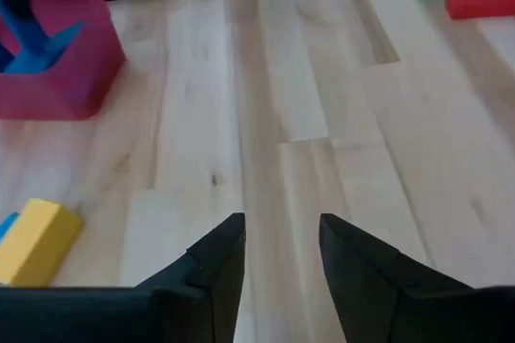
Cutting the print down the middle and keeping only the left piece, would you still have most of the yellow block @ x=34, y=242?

yes

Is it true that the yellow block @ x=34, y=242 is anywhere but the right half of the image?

yes

